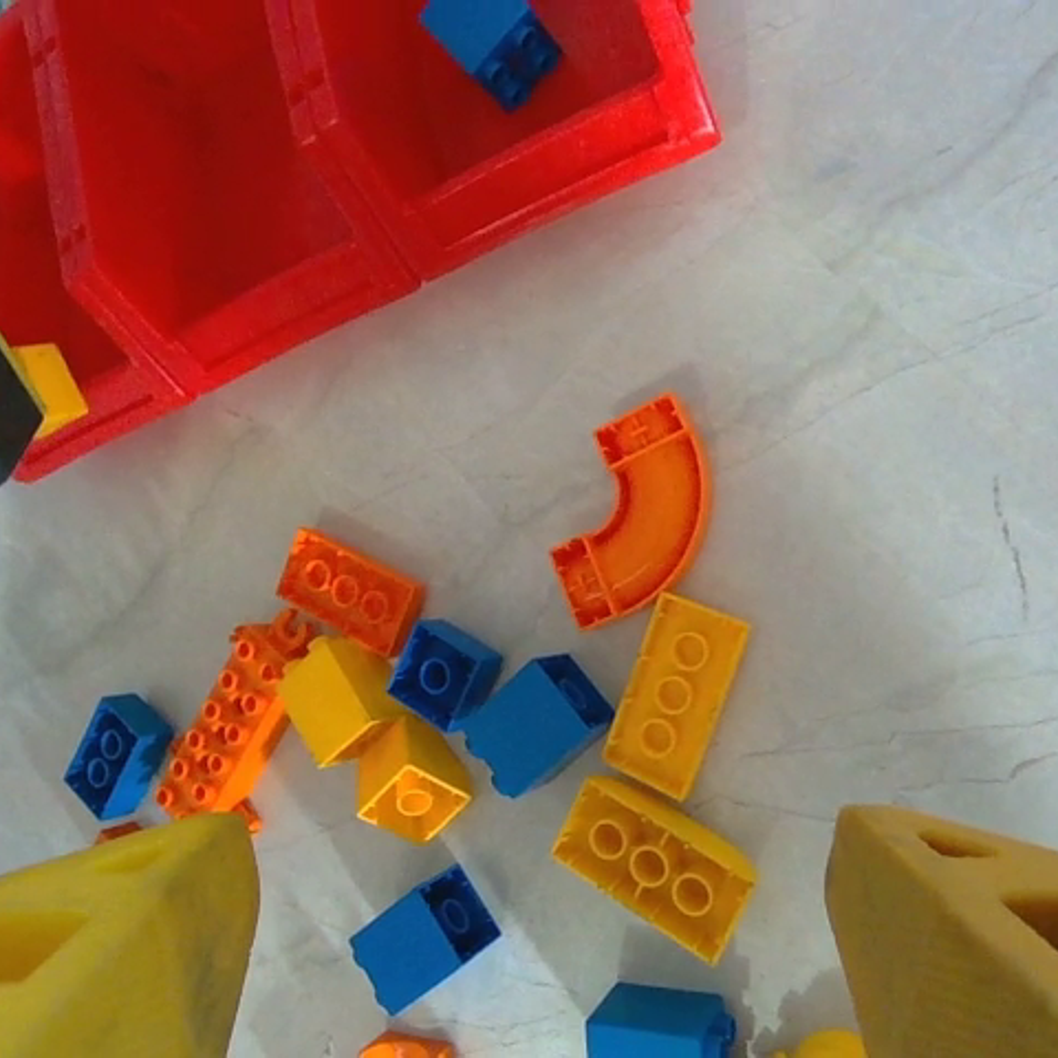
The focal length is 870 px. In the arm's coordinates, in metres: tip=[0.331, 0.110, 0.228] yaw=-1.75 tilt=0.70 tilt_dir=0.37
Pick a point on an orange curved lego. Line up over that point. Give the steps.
Orange curved lego: at (611, 571)
Spot straight below the gripper: (803, 708)
Offset right in the image ~ -0.062 m
Offset up in the image ~ 0.048 m
Image right, in the arm's axes = (cos(yaw), sin(yaw)) = (cos(-1.75), sin(-1.75)) = (-0.178, -0.984)
Image up, in the arm's axes = (-sin(yaw), cos(yaw)) = (0.984, -0.178)
Move = offset right * image right + offset up * image up = -0.062 * (-0.178, -0.984) + 0.048 * (0.984, -0.178) = (0.058, 0.052) m
New position = tip + move = (0.331, 0.110) + (0.058, 0.052) = (0.389, 0.162) m
Distance to move = sqrt(0.058**2 + 0.052**2) = 0.078 m
Already lined up (within 0.02 m)? 0.078 >= 0.02, so no
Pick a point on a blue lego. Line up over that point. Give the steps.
Blue lego: at (439, 926)
Spot straight below the gripper: (803, 708)
Offset right in the image ~ -0.125 m
Offset up in the image ~ -0.077 m
Image right, in the arm's axes = (cos(yaw), sin(yaw)) = (cos(-1.75), sin(-1.75)) = (-0.178, -0.984)
Image up, in the arm's axes = (-sin(yaw), cos(yaw)) = (0.984, -0.178)
Move = offset right * image right + offset up * image up = -0.125 * (-0.178, -0.984) + (-0.077) * (0.984, -0.178) = (-0.054, 0.137) m
New position = tip + move = (0.331, 0.110) + (-0.054, 0.137) = (0.277, 0.247) m
Distance to move = sqrt((-0.054)**2 + 0.137**2) = 0.147 m
Already lined up (within 0.02 m)? 0.147 >= 0.02, so no
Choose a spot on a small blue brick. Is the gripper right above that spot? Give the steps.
Small blue brick: at (126, 739)
Spot straight below the gripper: (803, 708)
Offset right in the image ~ -0.297 m
Offset up in the image ~ -0.019 m
Image right, in the arm's axes = (cos(yaw), sin(yaw)) = (cos(-1.75), sin(-1.75)) = (-0.178, -0.984)
Image up, in the arm's axes = (-sin(yaw), cos(yaw)) = (0.984, -0.178)
Move = offset right * image right + offset up * image up = -0.297 * (-0.178, -0.984) + (-0.019) * (0.984, -0.178) = (0.034, 0.296) m
New position = tip + move = (0.331, 0.110) + (0.034, 0.296) = (0.365, 0.406) m
Distance to move = sqrt(0.034**2 + 0.296**2) = 0.298 m
Lined up (within 0.02 m)? 0.298 >= 0.02, so no
